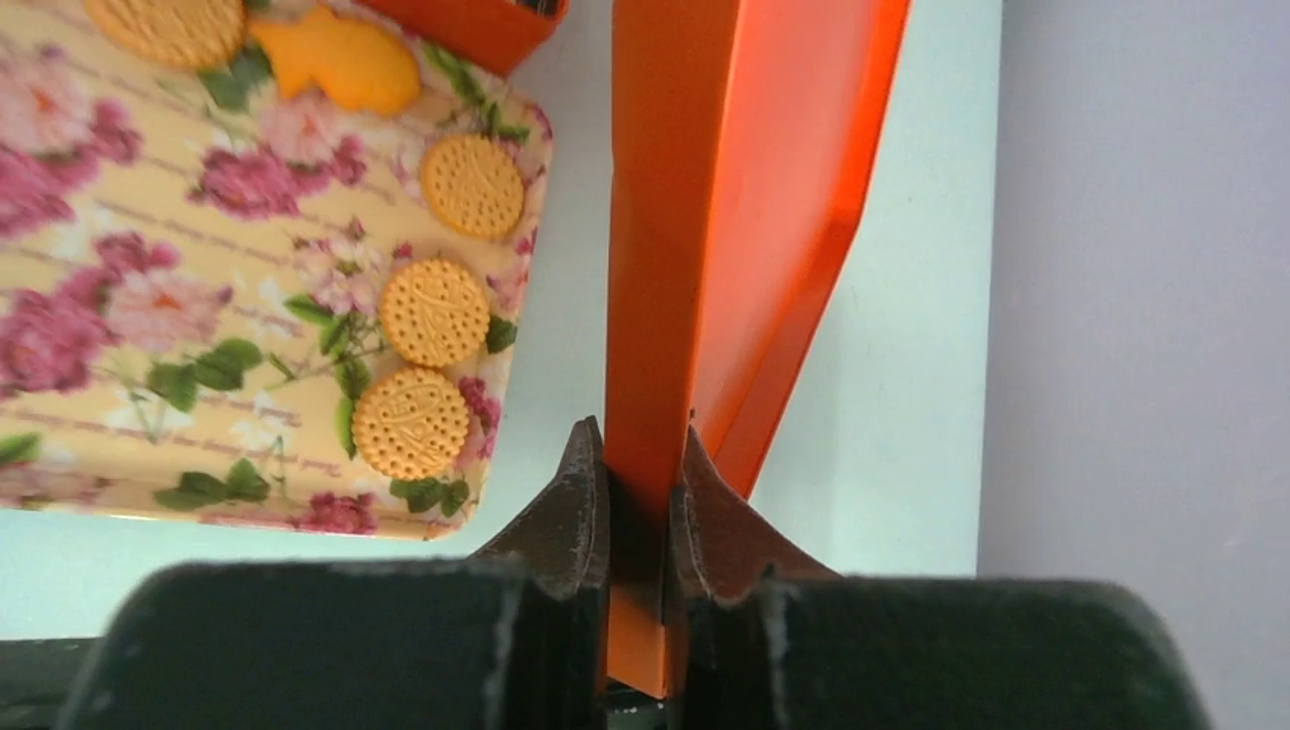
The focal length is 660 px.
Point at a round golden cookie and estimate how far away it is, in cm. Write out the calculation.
Location: (409, 411)
Endpoints: (371, 464), (451, 384)
Span in pixels = sqrt((451 - 371)**2 + (464 - 384)**2) = 113 px
Actual span ~ 4.6 cm
Distance = focal length * actual span / span in pixels = 660 * 4.6 / 113 = 26.9 cm
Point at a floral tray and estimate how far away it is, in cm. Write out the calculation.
Location: (216, 216)
Endpoints: (271, 526), (275, 91)
Span in pixels = sqrt((275 - 271)**2 + (526 - 91)**2) = 435 px
Actual span ~ 17.0 cm
Distance = focal length * actual span / span in pixels = 660 * 17.0 / 435 = 25.8 cm
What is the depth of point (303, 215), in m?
0.263
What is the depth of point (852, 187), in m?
0.378
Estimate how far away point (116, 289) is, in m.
0.226
